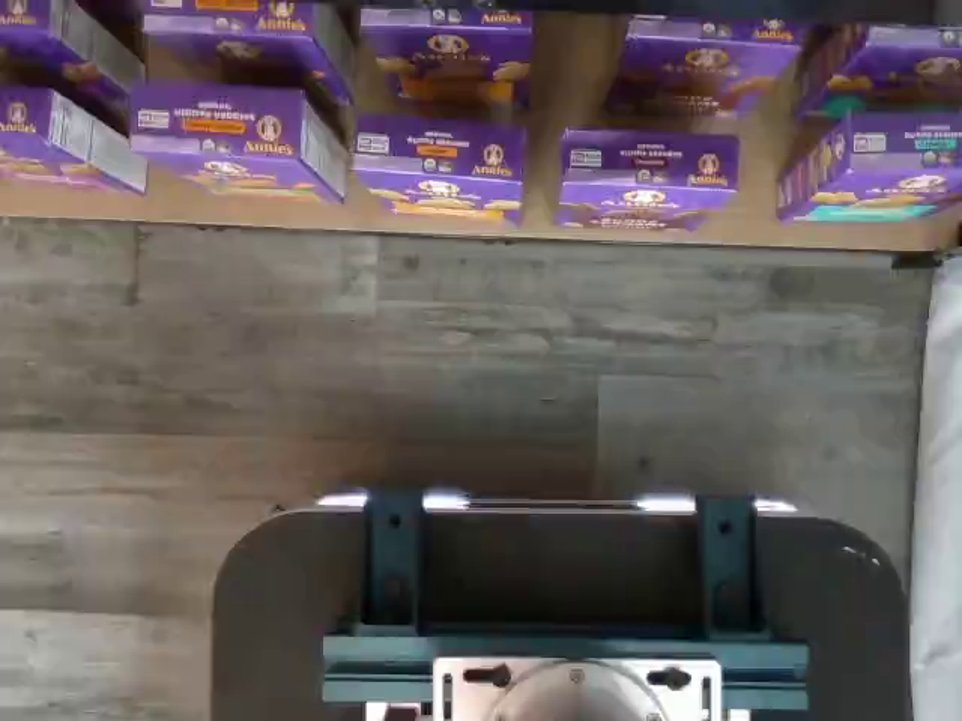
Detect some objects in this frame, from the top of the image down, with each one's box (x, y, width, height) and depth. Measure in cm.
1. purple snack box: [143, 0, 212, 105], 74.9 cm
2. purple snack box: [0, 0, 144, 126], 76.2 cm
3. purple snack box: [361, 9, 171, 96], 79.5 cm
4. purple snack box: [607, 15, 197, 99], 78.3 cm
5. purple snack box: [797, 26, 165, 91], 77.8 cm
6. purple snack box: [131, 83, 218, 120], 72.9 cm
7. purple snack box: [0, 86, 147, 108], 72.2 cm
8. purple snack box: [777, 113, 185, 109], 72.5 cm
9. purple snack box: [353, 114, 172, 111], 72.9 cm
10. purple snack box: [556, 129, 184, 101], 72.8 cm

